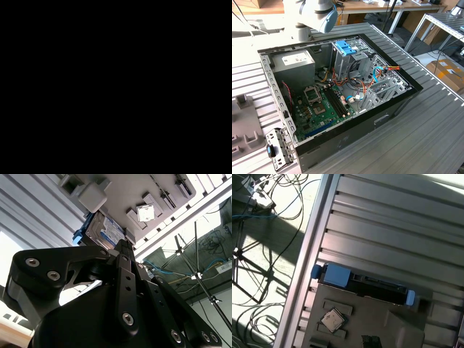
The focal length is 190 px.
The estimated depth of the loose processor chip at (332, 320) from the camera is 0.337 metres.
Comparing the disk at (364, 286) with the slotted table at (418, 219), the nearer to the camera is the disk.
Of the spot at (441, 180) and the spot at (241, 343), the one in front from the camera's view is the spot at (441, 180).
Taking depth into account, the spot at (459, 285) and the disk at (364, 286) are 0.248 metres apart.
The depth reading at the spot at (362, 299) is 0.350 metres.
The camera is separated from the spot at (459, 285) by 0.352 metres.
